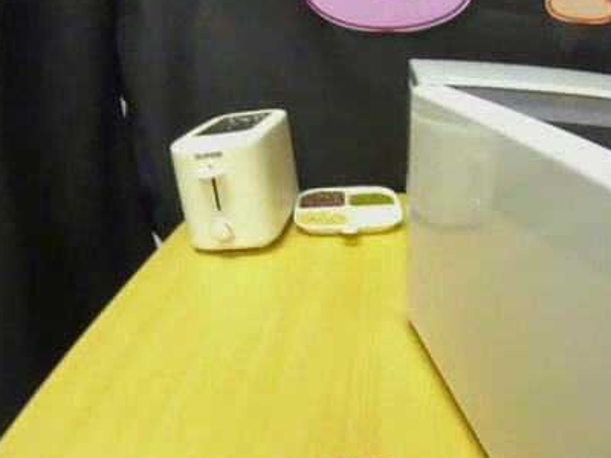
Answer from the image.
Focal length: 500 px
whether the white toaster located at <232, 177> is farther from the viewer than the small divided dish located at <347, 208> No
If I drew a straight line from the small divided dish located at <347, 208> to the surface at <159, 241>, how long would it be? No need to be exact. approx 0.41 m
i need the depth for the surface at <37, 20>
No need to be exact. It's 0.59 m away.
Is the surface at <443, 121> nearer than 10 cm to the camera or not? No
